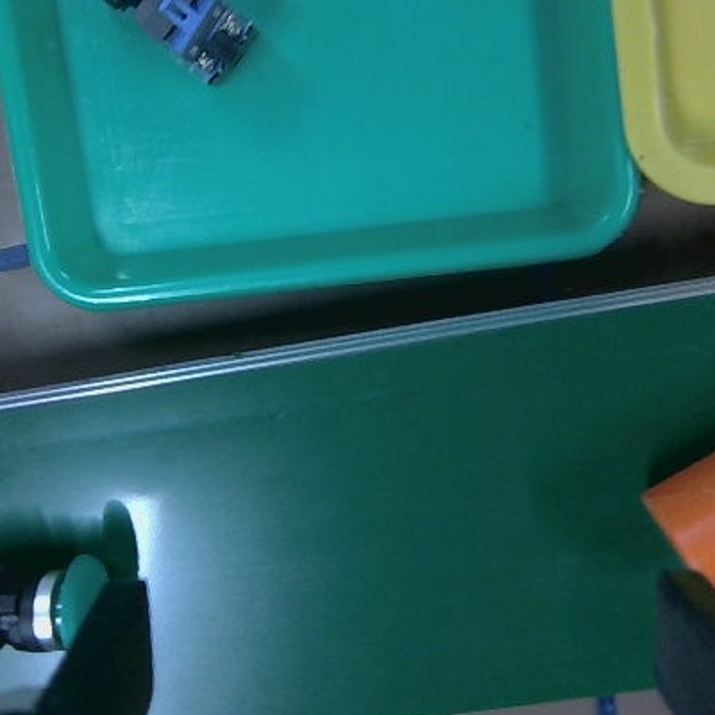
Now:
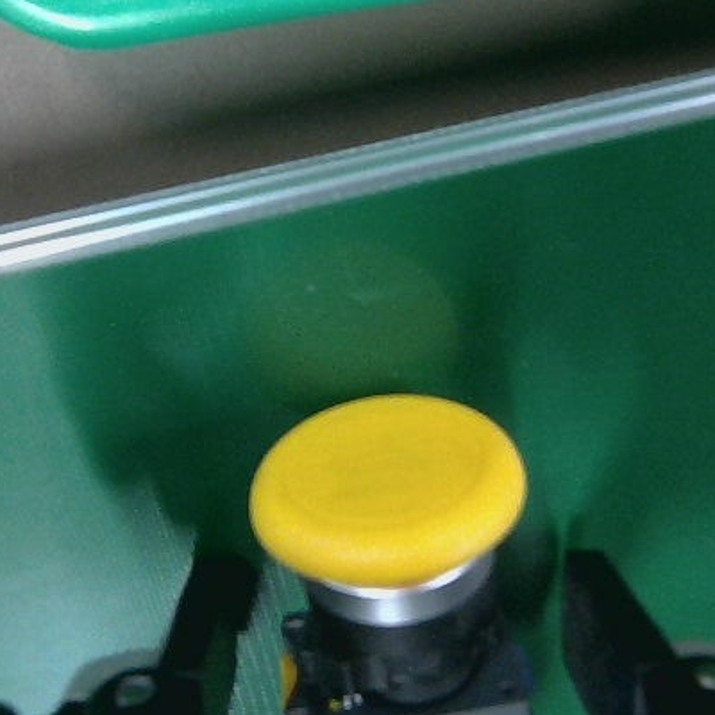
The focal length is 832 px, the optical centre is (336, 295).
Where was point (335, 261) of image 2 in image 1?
[167, 413]
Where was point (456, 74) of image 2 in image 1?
[276, 324]
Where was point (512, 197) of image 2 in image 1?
[237, 392]
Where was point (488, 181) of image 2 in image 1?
[227, 385]
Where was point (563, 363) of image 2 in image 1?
[264, 464]
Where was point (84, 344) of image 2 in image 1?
[67, 439]
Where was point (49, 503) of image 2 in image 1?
[47, 507]
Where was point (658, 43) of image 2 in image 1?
[378, 314]
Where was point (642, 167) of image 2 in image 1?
[289, 384]
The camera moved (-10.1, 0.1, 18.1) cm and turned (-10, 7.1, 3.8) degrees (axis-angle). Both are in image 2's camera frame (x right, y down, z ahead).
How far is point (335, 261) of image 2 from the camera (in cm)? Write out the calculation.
Match in image 1: (167, 413)
Lens distortion: small
Corrected for the turn = (167, 413) rotated by (10, -7.1, -3.8) degrees = (62, 283)
Shift in x = 62 - 335 = -273 px
Pixels from centre = 62 - 336 = -274 px
Depth = (focal length * move right - pixels from centre * move ahead) / shift = (832 * (-10.1) - (-274) * 18.1) / (-273) = (-8403.2 - (-4959.4)) / (-273) = -3443.8 / (-273) = 12.6 cm
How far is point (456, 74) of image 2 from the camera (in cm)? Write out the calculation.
Match in image 1: (276, 324)
Lens distortion: small
Corrected for the turn = (276, 324) rotated by (10, -7.1, -3.8) degrees = (167, 185)
Shift in x = 167 - 456 = -289 px
Pixels from centre = 167 - 336 = -169 px
Depth = (focal length * move right - pixels from centre * move ahead) / shift = (832 * (-10.1) - (-169) * 18.1) / (-289) = (-8403.2 - (-3058.9)) / (-289) = -5344.3 / (-289) = 18.5 cm
